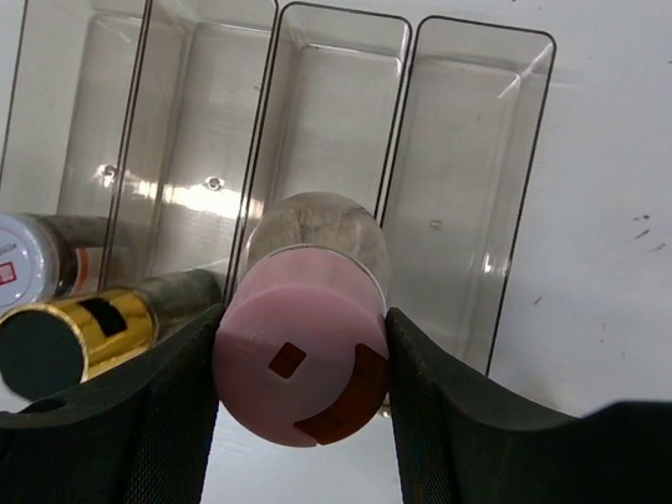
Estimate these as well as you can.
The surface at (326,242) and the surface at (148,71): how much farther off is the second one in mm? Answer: 199 mm
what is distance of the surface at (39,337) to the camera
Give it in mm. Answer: 183 mm
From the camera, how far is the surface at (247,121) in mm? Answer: 348 mm
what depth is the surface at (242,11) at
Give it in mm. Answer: 342 mm
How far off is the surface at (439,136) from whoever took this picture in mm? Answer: 338 mm
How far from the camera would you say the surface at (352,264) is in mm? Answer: 143 mm
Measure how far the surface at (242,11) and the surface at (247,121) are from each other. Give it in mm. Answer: 77 mm
